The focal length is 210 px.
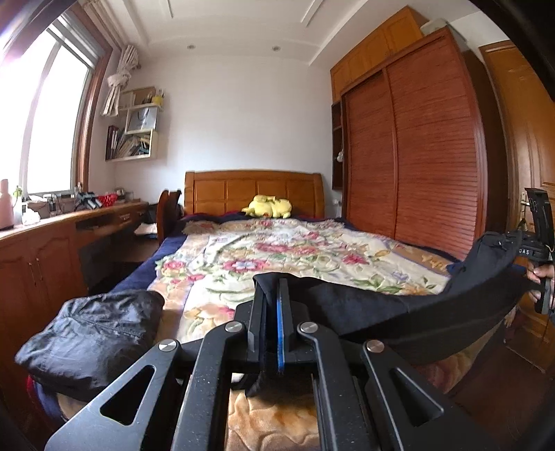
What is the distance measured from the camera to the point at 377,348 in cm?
6.3

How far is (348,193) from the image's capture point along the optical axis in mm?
1881

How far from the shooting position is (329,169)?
223.7 cm

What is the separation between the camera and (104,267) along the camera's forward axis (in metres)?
1.004

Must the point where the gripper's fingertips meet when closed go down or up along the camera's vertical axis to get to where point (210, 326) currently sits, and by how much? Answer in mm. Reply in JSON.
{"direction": "down", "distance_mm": 182}

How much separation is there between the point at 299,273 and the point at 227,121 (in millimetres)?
1786

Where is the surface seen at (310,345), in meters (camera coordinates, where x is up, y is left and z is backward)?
(-0.042, -0.014, -0.071)

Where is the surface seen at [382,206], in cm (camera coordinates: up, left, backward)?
(20.5, -82.5, -143.7)

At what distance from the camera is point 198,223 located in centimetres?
166.0

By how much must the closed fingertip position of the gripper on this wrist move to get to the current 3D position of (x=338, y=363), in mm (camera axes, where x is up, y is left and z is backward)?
(-7, -22, 73)

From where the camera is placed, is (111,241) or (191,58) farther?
(191,58)

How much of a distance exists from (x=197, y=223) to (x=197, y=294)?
114.8 cm

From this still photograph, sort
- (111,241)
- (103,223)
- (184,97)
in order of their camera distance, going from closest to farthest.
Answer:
(103,223) → (111,241) → (184,97)

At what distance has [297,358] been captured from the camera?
2.55 inches

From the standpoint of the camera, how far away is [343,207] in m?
1.929

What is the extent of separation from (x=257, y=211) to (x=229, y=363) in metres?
1.789

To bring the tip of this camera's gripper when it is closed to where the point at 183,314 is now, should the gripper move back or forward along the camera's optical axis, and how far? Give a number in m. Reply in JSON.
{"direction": "forward", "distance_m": 0.362}

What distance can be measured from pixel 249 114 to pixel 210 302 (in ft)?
6.486

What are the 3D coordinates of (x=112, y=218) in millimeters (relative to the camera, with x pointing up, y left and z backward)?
(115, 1142, -1228)

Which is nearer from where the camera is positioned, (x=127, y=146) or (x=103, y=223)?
(x=103, y=223)

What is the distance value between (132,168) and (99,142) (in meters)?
0.505

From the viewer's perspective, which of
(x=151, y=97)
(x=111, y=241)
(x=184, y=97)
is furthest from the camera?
(x=184, y=97)

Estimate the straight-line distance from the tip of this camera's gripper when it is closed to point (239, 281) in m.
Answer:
0.614

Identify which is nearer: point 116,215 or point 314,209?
point 116,215

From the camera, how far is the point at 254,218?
1.805 metres

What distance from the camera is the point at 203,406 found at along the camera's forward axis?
41mm

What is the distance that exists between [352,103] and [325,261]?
157.9 centimetres
